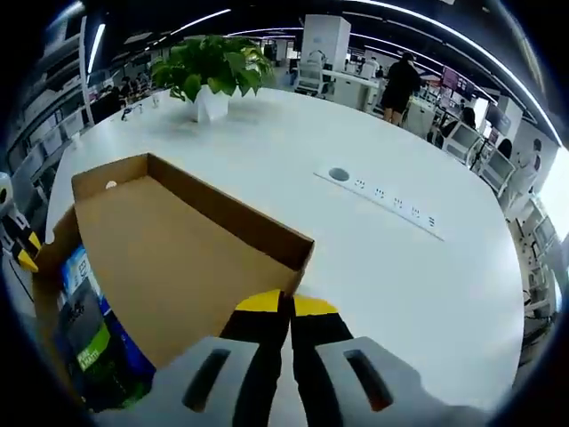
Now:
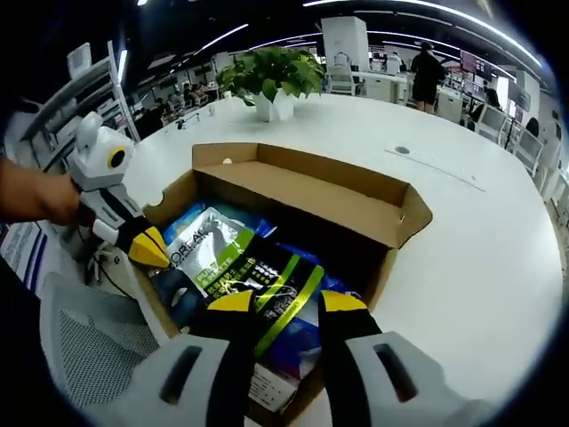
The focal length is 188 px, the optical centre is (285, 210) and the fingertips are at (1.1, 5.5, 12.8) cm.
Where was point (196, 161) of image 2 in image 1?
[78, 193]
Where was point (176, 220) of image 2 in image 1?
[69, 257]
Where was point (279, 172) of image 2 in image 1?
[162, 199]
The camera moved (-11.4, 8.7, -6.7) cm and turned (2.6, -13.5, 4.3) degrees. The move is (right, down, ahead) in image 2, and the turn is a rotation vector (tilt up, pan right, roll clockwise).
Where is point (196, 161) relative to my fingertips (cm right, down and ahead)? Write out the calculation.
Same point in image 1: (78, 193)
Lens distortion: too large to triangulate
Depth by eye ≈ 27.2 cm
Right of the camera ≈ -14.3 cm
Down from the camera ≈ -7.9 cm
Offset = (right, down, depth) - fingertips = (-14.3, -7.9, 27.2) - (1.1, 5.5, 12.8) = (-15.4, -13.4, 14.4) cm
Between the fingers? no
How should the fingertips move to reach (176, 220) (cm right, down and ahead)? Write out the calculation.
Same point in image 1: (69, 257)
Lens distortion: too large to triangulate
Depth by eye ≈ 26.7 cm
Right of the camera ≈ -17.6 cm
Down from the camera ≈ 1.6 cm
Offset = (right, down, depth) - fingertips = (-17.6, 1.6, 26.7) - (1.1, 5.5, 12.8) = (-18.7, -3.9, 13.9) cm
Between the fingers? no
